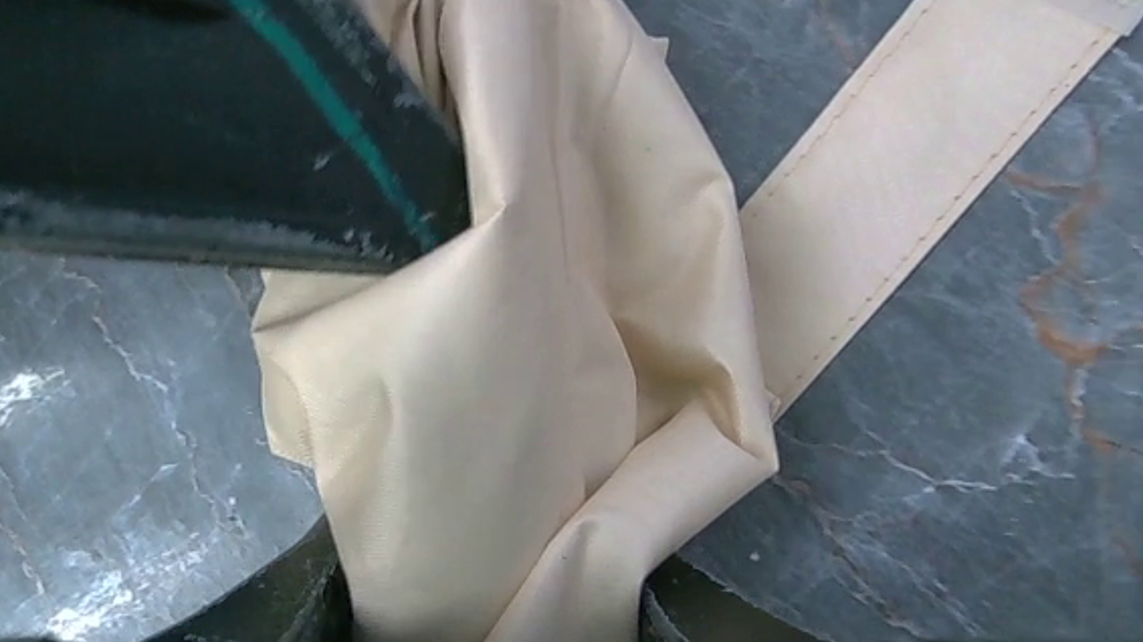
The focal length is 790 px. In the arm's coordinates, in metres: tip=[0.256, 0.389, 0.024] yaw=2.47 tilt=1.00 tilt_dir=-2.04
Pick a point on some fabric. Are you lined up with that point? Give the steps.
Fabric: pixel (524, 412)
Going straight down, the gripper lands at: (504, 491)
Gap right in the picture ≈ 0.023 m
Gap up in the picture ≈ 0.012 m
Picture right, in the arm's axes = (cos(yaw), sin(yaw)) = (cos(2.47), sin(2.47)) = (-0.783, 0.622)
Picture up, in the arm's axes = (-sin(yaw), cos(yaw)) = (-0.622, -0.783)
Move = gap right × picture right + gap up × picture up = 0.023 × (-0.783, 0.622) + 0.012 × (-0.622, -0.783) = (-0.025, 0.005) m
Goal = tip + move = (0.256, 0.389) + (-0.025, 0.005) = (0.231, 0.394) m
Length of the move = √((-0.025)² + 0.005²) = 0.025 m
Lined up (within 0.02 m)? 0.025 ≥ 0.02, so no
